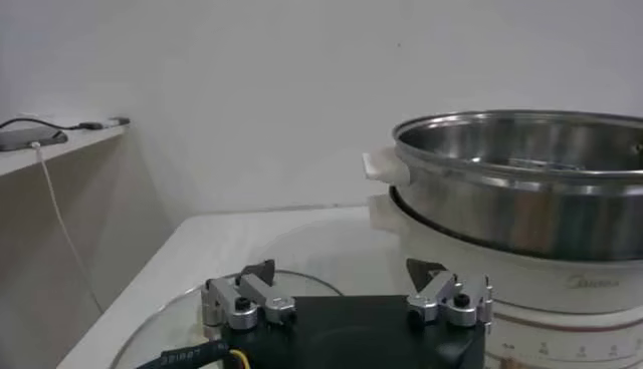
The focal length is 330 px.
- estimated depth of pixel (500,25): 59.3 cm.
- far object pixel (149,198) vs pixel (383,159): Pixel (149,198).
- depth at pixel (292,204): 73.0 cm.
